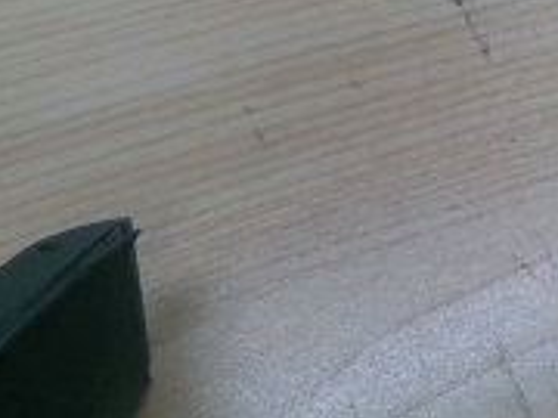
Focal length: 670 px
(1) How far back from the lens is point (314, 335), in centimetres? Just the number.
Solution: 9.9
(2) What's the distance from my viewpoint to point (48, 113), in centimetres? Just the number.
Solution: 12.5
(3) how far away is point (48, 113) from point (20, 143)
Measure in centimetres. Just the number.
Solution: 0.7
